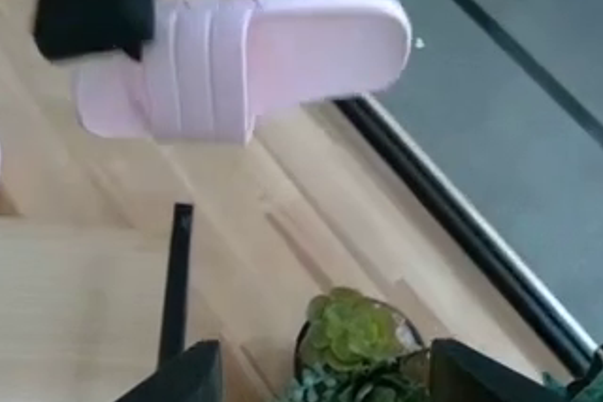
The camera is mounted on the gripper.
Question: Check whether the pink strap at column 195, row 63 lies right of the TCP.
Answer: No.

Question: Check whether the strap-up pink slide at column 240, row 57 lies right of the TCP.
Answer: No.

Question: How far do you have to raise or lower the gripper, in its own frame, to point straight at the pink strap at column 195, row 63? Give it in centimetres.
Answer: 4.0 cm up.

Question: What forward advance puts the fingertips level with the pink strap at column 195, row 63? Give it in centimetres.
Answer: ~23.4 cm.

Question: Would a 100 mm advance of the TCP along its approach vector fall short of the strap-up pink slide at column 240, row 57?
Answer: Yes.

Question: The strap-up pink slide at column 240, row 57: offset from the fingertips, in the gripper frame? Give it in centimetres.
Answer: 2.8 cm left, 4.3 cm up and 22.6 cm forward.

